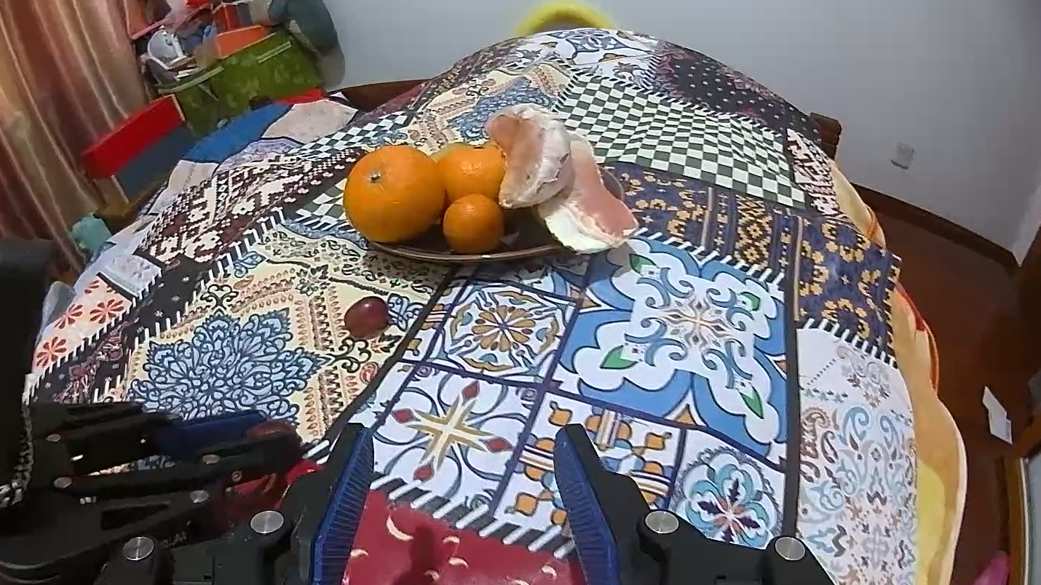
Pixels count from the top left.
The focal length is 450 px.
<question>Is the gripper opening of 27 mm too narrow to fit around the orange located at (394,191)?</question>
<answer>yes</answer>
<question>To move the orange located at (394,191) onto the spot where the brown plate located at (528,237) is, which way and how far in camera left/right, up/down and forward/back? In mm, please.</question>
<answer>80 mm right, 22 mm down, 25 mm forward</answer>
